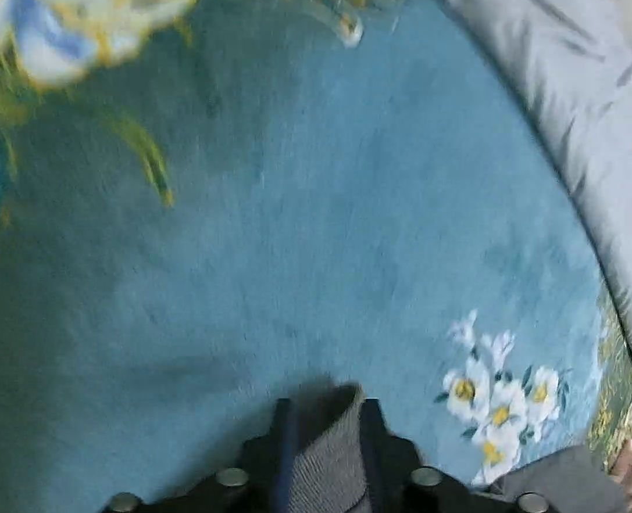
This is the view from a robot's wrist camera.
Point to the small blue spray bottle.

not in this picture

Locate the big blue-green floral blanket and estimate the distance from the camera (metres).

(x=239, y=244), 0.18 meters

